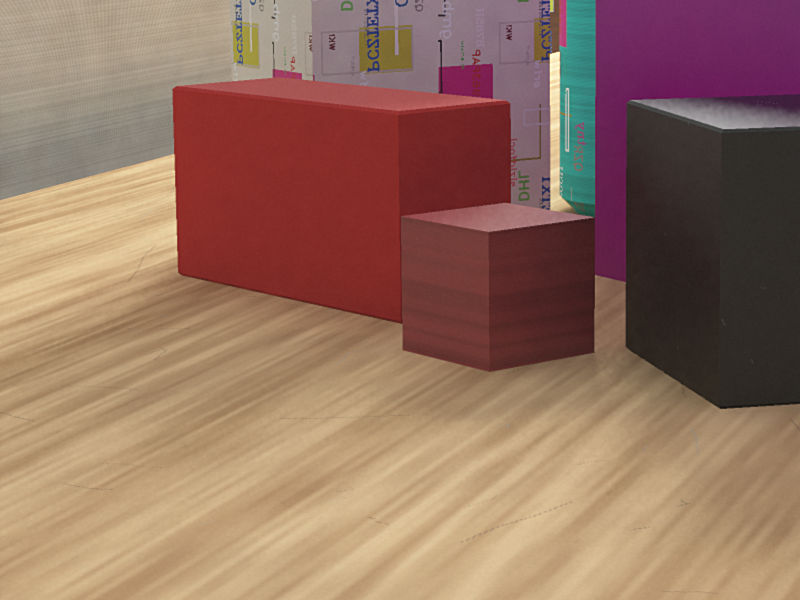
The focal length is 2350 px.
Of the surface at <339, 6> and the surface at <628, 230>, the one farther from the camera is the surface at <339, 6>.
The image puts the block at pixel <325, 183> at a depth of 0.690 m.
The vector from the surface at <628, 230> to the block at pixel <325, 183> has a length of 0.106 m.
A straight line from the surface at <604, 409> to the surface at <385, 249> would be 0.127 m long.
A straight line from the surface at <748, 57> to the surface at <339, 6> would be 0.162 m long.
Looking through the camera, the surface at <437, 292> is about 0.621 m away.
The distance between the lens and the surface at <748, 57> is 0.674 m.
